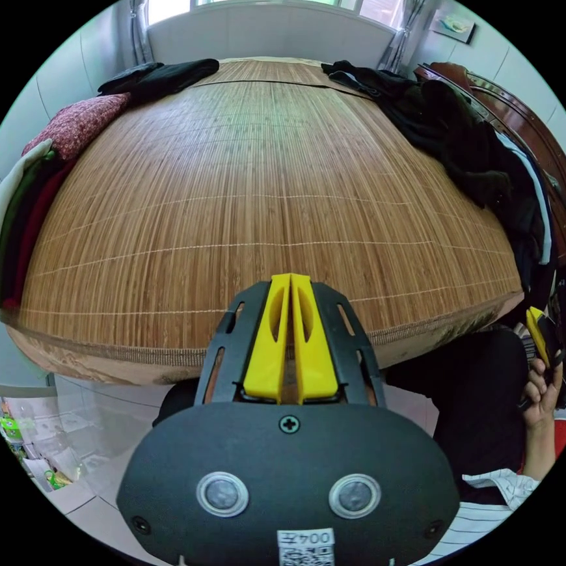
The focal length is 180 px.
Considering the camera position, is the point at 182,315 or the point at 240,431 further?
the point at 182,315

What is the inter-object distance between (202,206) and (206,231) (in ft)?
0.14

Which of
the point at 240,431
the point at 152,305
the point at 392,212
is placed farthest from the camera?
the point at 392,212

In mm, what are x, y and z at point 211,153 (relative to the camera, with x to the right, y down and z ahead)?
(-125, -223, 259)

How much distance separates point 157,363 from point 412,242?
374 millimetres

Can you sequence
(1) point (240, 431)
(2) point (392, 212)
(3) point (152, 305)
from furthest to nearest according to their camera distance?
(2) point (392, 212) > (3) point (152, 305) > (1) point (240, 431)

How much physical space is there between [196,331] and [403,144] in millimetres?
618

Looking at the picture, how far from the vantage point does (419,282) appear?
0.21 metres

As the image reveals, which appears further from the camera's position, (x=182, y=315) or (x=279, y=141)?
(x=279, y=141)

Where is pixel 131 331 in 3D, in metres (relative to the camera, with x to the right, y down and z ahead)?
(-0.174, 0.055, 0.164)

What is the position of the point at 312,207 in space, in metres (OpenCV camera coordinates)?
(0.040, -0.102, 0.236)

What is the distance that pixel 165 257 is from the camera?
0.20 metres

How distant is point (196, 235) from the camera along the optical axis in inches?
8.17

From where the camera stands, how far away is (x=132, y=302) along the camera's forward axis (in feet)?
0.57

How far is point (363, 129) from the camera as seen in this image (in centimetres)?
34.2

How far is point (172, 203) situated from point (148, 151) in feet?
0.66

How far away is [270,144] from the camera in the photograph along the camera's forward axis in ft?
0.91

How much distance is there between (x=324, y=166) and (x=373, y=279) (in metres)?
0.20

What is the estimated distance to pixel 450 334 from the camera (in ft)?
0.75

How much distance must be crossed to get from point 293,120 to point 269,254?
0.36 metres

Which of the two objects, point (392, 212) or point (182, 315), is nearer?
point (182, 315)

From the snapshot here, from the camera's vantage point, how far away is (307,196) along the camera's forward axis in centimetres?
24.2

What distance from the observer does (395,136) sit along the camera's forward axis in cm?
35.8
